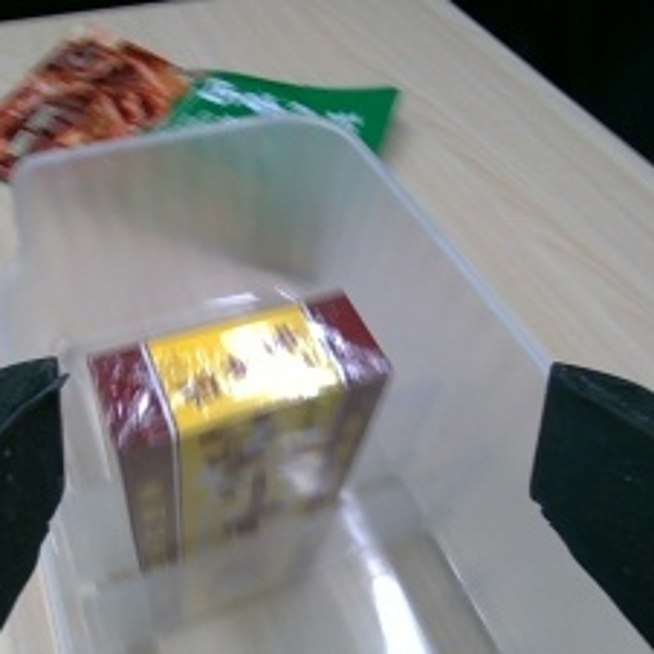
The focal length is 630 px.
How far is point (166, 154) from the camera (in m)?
0.234
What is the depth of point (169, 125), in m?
0.371
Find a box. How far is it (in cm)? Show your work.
Location: (238, 397)
Edge pixels: (118, 462), (380, 390)
Size in pixels = sqrt((380 - 118)^2 + (462 - 390)^2) = 272 px
Physical size: about 5.7 cm
Distance = focal length * physical size / size in pixels = 630 * 5.7 / 272 = 13.2 cm
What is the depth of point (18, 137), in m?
0.362
